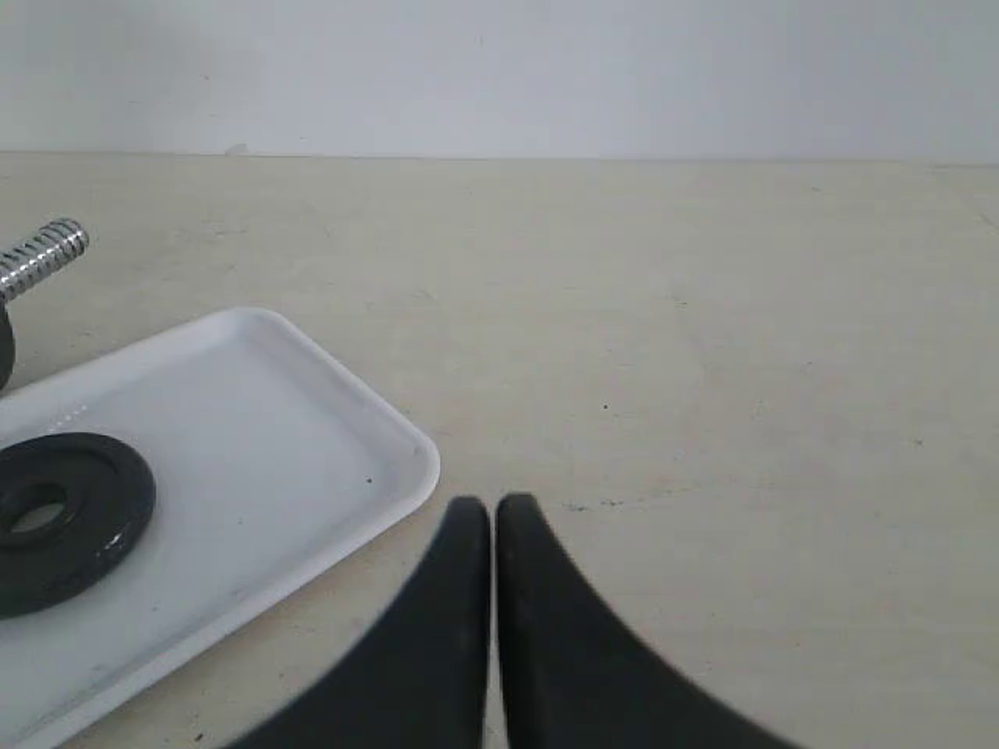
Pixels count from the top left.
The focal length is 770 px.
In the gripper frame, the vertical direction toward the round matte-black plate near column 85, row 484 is down.
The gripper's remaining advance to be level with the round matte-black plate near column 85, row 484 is 18.3cm.
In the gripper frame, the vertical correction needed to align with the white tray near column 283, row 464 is 10.8cm down.
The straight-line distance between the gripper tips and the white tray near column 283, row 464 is 26.6cm.
